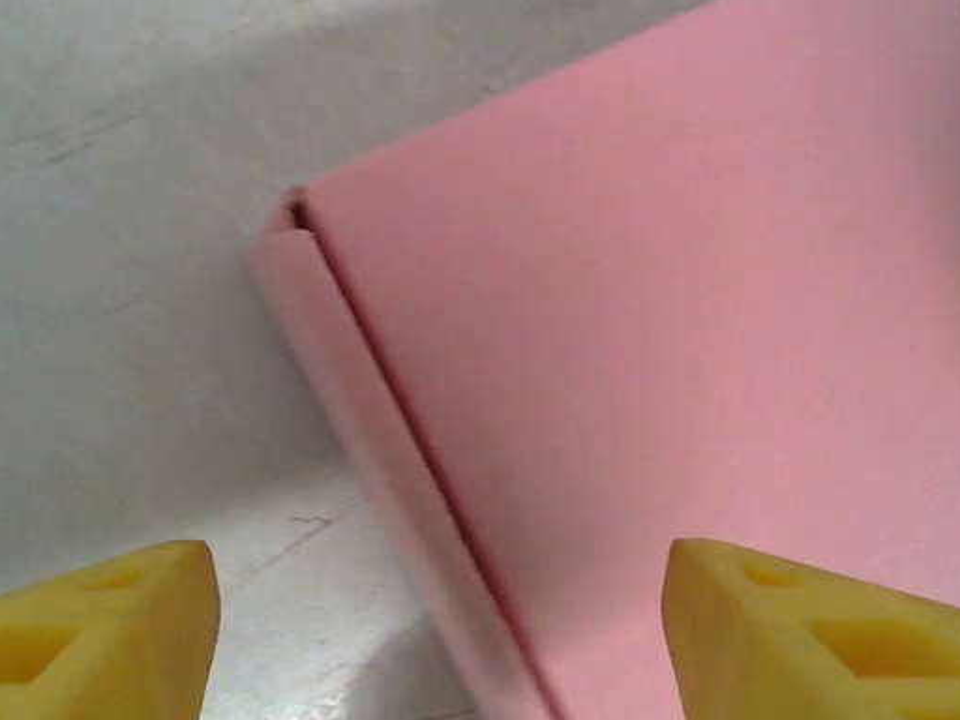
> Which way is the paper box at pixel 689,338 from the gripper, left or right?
right
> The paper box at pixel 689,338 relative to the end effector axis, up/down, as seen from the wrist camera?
up: 0.4 inches
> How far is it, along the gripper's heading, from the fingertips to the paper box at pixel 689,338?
1.8 inches
